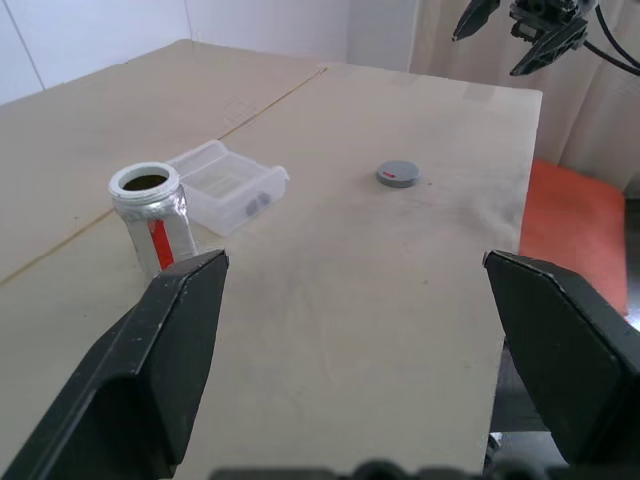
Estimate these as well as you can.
### When painting this scene from back to front, would the red strip be painted before the grey lid?
no

### In the picture, if the grey lid slid a little to the left, would the sideways gap between the grey lid and the red strip widen?
no

### Does dragging the red strip rightward take it away from the middle of the image?
no

### For an observer way out past the grey lid and the red strip, facing the camera, which would be the background object, the red strip or the grey lid?
the red strip

